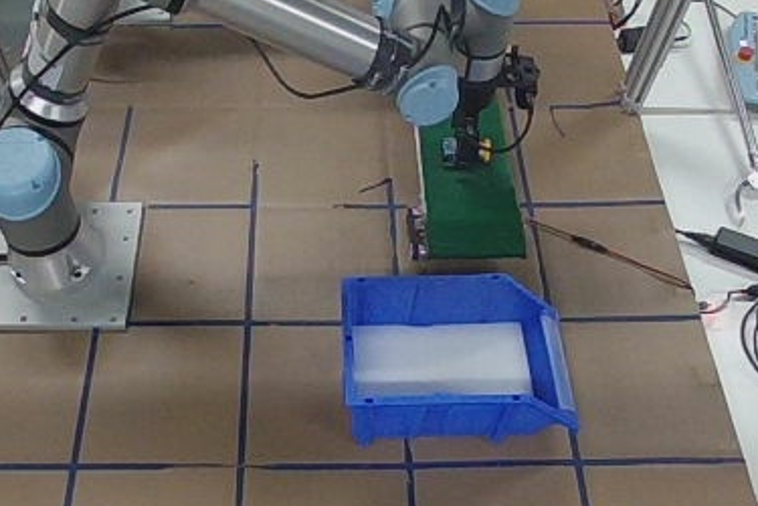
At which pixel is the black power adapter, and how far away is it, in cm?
(736, 243), 132.7 cm
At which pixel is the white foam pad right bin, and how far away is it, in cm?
(391, 359), 111.4 cm
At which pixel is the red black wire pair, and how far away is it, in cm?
(593, 247), 124.5 cm
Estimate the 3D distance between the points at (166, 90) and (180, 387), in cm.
65.3
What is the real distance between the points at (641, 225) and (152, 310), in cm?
83.1
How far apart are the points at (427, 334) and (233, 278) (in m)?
0.333
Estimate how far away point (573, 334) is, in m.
1.164
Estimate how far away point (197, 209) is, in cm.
129.9
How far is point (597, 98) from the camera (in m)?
1.418
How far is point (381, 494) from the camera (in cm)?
104.1
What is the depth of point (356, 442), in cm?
107.8
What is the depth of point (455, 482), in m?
1.049
